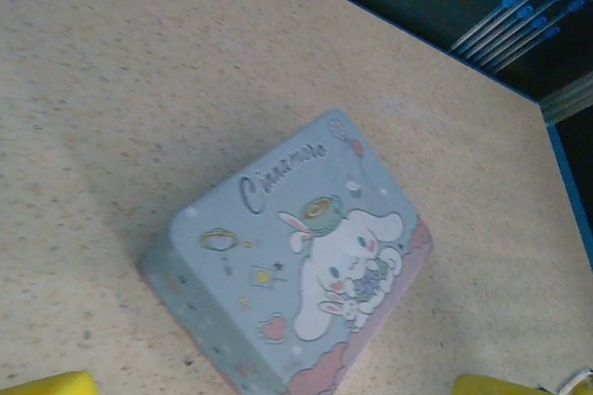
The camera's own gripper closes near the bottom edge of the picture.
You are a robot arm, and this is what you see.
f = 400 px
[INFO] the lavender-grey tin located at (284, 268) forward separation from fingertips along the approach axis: 5 inches
